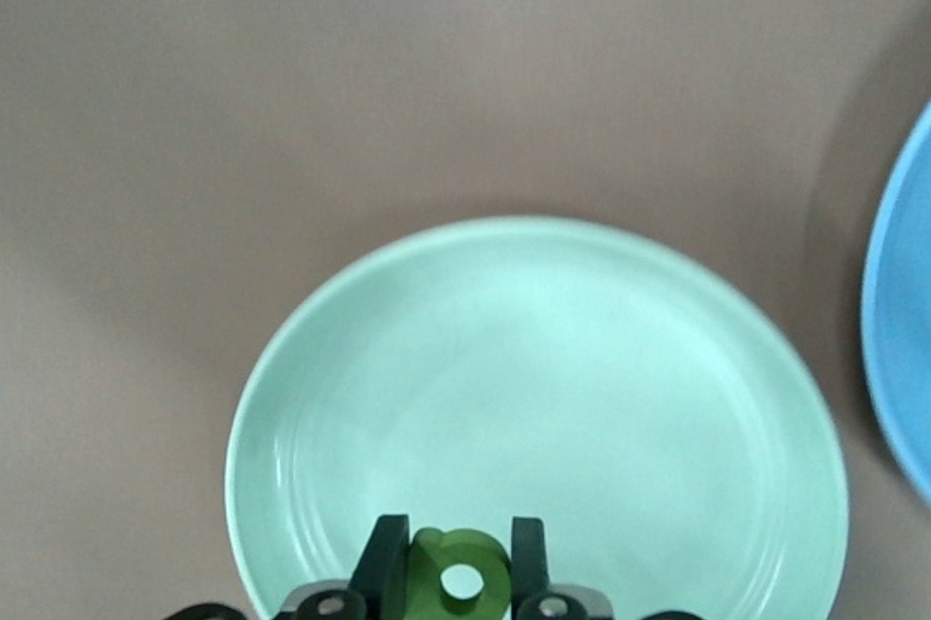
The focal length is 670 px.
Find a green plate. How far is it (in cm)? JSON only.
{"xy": [558, 372], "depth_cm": 22.4}
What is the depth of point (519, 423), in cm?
22.9
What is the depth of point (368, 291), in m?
0.207
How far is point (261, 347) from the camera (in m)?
0.237
